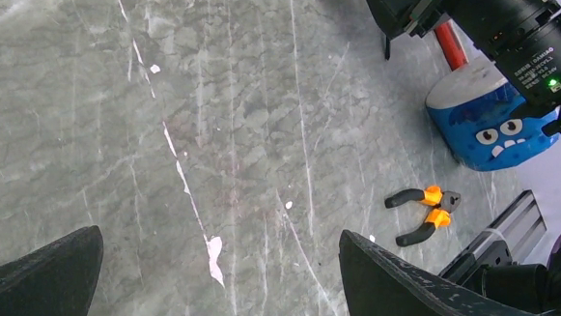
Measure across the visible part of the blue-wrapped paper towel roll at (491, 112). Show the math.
Physical size: about 13.0 cm
Opposite edges: (464, 67), (522, 162)
Apparent size = sqrt((522 - 464)^2 + (162 - 67)^2) = 111 px
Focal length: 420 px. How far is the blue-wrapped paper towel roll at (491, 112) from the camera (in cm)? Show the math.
Distance from the camera = focal length * physical size / apparent size = 420 * 13.0 / 111 = 49.2 cm
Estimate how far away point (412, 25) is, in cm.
35.5
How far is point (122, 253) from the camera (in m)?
0.240
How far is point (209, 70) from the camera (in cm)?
31.2
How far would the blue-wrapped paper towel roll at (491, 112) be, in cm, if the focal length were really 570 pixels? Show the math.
Distance from the camera = focal length * physical size / apparent size = 570 * 13.0 / 111 = 66.8 cm
